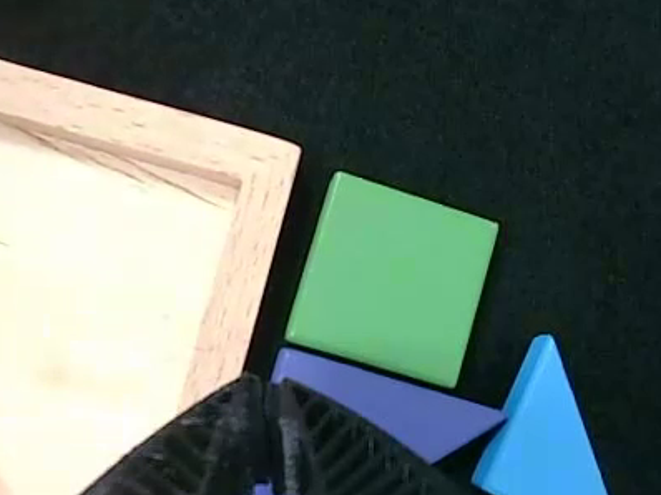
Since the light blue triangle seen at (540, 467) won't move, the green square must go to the right in the image to meet it.
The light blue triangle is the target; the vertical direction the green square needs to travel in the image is down.
